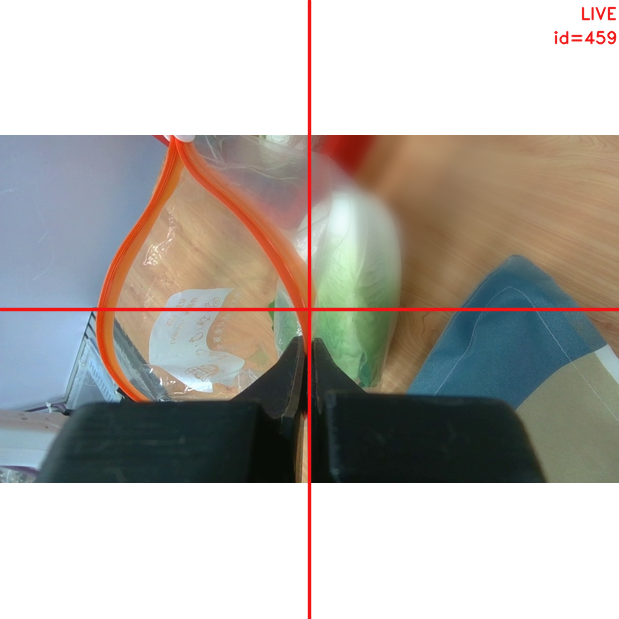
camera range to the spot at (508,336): 0.197 m
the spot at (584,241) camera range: 0.242 m
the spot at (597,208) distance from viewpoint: 0.237 m
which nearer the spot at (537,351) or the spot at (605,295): the spot at (537,351)
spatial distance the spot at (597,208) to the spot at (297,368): 0.281 m
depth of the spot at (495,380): 0.185 m
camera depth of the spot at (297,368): 0.101 m
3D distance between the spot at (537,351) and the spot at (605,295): 0.100 m
